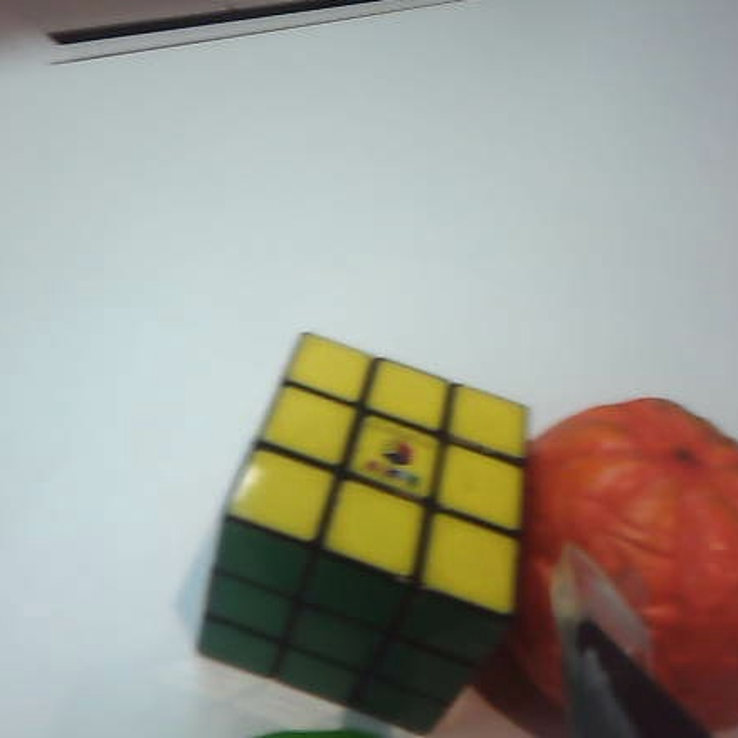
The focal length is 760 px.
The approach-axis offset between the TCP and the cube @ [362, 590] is 4 cm.
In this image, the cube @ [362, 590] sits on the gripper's right.
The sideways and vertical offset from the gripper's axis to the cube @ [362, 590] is 1 cm right and 3 cm down.
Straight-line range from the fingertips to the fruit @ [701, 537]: 10 cm.
